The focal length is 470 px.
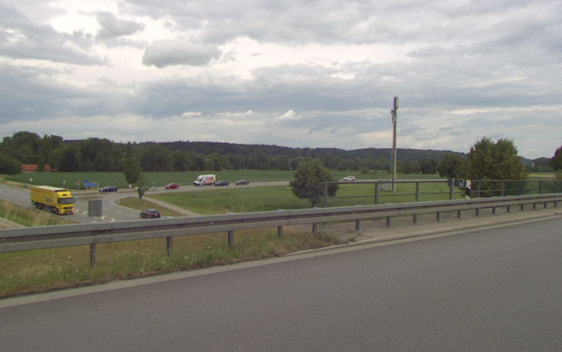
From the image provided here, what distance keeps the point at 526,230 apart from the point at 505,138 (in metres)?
55.5

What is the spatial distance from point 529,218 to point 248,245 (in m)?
12.1

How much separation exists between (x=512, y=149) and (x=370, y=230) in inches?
2296

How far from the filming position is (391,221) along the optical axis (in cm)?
1255

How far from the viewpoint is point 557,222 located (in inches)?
626

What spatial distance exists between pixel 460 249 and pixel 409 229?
2.57 metres

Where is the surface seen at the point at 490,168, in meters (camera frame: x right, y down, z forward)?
(26.94, -0.92, 62.71)

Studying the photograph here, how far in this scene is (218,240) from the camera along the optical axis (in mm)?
9501

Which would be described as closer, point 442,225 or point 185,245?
point 185,245

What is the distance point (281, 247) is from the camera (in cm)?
885

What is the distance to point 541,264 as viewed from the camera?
27.3ft

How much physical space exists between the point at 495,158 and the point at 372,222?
5516 centimetres

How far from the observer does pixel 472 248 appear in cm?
1004

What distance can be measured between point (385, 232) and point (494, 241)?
94.5 inches

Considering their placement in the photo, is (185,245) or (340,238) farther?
(340,238)

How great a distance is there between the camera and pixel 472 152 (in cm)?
6792

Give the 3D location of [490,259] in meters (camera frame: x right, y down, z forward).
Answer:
(3.70, 1.43, 8.63)

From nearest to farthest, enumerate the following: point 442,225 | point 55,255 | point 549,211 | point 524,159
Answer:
1. point 55,255
2. point 442,225
3. point 549,211
4. point 524,159

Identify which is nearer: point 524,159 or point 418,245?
point 418,245

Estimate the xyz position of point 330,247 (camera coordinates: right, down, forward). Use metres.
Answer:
(0.98, 1.39, 9.54)

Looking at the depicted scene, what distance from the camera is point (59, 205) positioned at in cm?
7487

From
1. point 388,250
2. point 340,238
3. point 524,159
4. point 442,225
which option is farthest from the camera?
point 524,159

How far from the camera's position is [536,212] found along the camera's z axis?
18.6 meters
